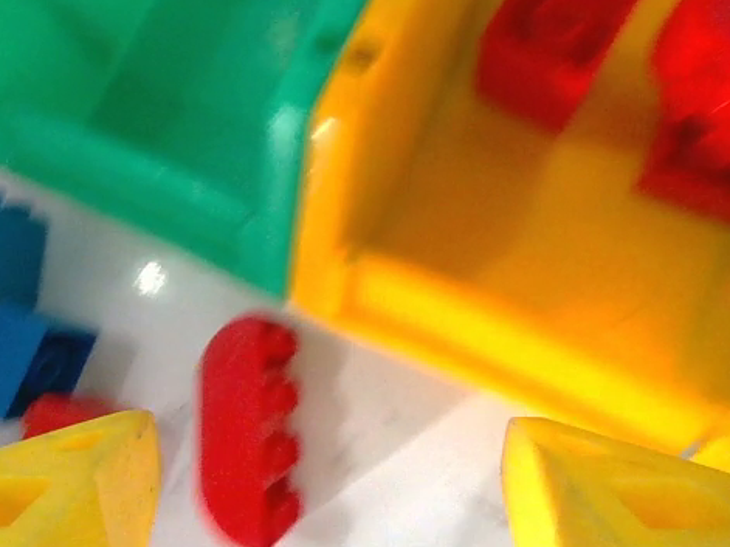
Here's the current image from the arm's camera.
Prompt: For a robot that picked up the long red brick near (248, 431), which way would it carry it to reach the orange-yellow bin near (453, 253), left or right in the frame?
Response: right

Prompt: In the wrist camera image, which vertical direction is the orange-yellow bin near (453, 253) from the long red brick near (248, 431)? Reply with down or up.
Response: up

Prompt: After a forward step of 0.25 m, would the gripper's fingertips sit beyond the orange-yellow bin near (453, 253)? Reply YES or NO.
Response: YES

